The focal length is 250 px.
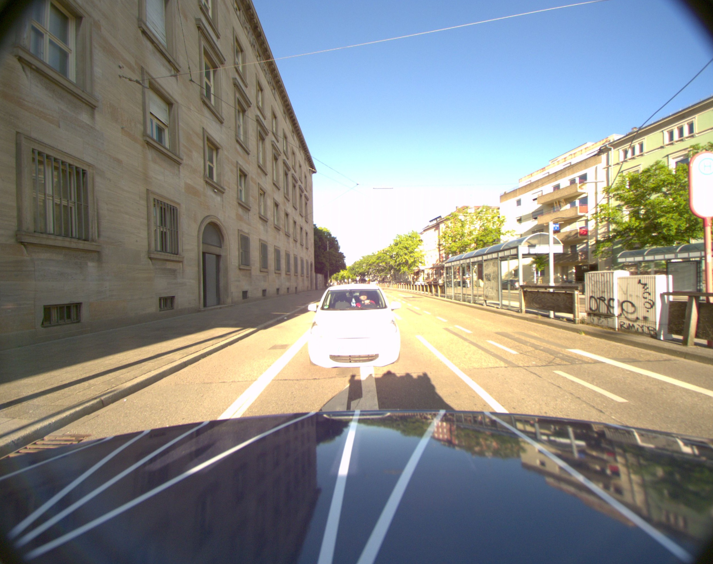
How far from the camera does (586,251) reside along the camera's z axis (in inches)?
1179

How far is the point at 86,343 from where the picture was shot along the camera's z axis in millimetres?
6473

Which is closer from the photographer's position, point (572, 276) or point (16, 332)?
point (16, 332)

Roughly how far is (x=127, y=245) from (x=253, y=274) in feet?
31.1

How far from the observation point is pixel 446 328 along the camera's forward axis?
27.2 feet

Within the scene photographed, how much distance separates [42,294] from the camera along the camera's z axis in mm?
5940

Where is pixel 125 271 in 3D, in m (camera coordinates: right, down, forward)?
(-7.36, -0.34, 8.06)

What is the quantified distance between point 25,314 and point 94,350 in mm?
1544

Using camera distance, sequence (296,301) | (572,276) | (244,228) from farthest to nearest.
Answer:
1. (572,276)
2. (296,301)
3. (244,228)

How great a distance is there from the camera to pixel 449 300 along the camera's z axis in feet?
55.7

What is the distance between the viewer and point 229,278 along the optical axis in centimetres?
1428

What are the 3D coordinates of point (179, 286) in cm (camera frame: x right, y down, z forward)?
(-733, 18, 1042)

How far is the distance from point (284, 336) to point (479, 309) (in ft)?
29.4

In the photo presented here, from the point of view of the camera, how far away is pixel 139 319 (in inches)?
334

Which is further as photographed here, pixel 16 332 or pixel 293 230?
pixel 293 230

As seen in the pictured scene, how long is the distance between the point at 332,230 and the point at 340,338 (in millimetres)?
60310

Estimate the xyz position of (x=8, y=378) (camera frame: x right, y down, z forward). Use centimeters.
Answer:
(-591, 163, 428)

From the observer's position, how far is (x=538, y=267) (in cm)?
3637

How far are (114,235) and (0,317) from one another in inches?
130

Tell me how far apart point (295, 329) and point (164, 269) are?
5627 millimetres

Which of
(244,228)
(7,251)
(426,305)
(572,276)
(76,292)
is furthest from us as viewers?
(572,276)

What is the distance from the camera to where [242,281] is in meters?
16.1

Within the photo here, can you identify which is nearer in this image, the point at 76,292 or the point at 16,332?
the point at 16,332
